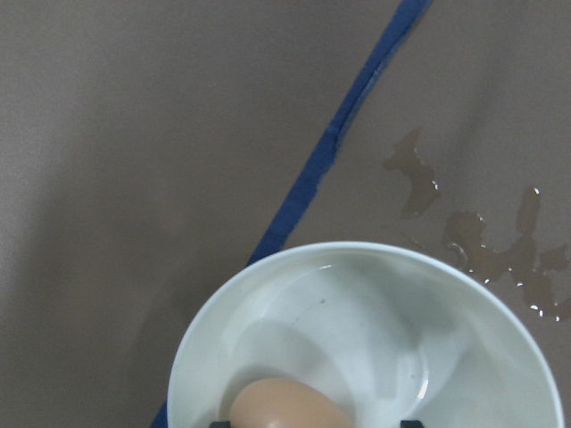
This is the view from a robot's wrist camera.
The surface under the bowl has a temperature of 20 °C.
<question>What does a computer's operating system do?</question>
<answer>It manages the computer's hardware and lets other programs run on it.</answer>
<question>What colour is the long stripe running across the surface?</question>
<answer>Dark blue</answer>
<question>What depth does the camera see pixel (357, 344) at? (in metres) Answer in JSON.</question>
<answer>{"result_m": 0.171}</answer>
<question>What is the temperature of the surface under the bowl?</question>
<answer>20 °C</answer>
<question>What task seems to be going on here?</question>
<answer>Picking up or placing an object in a bowl</answer>
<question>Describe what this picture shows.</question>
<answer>A white bowl with a rounded orange-tan object inside sits on a grey-brown surface with a dark blue stripe and some wet patches, and dark gripper tips show at the bottom edge.</answer>
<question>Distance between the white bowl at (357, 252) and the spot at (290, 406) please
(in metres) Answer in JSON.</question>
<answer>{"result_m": 0.063}</answer>
